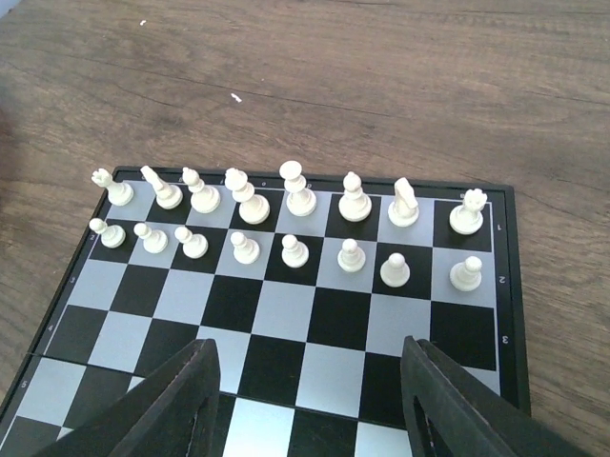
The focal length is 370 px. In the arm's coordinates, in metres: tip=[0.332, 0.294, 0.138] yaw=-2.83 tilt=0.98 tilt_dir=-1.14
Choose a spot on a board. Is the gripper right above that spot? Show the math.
Board: at (310, 335)
Spot straight below the gripper: (344, 402)
Gap right in the picture ≈ -0.016 m
Gap up in the picture ≈ 0.034 m
Picture right, in the arm's axes = (cos(yaw), sin(yaw)) = (cos(-2.83), sin(-2.83)) = (-0.952, -0.307)
Picture up, in the arm's axes = (-sin(yaw), cos(yaw)) = (0.307, -0.952)
Move = gap right × picture right + gap up × picture up = -0.016 × (-0.952, -0.307) + 0.034 × (0.307, -0.952) = (0.026, -0.027) m
Goal = tip + move = (0.332, 0.294) + (0.026, -0.027) = (0.358, 0.267) m
Length of the move = √(0.026² + (-0.027)²) = 0.037 m
Lined up (within 0.02 m)? 0.037 ≥ 0.02, so no
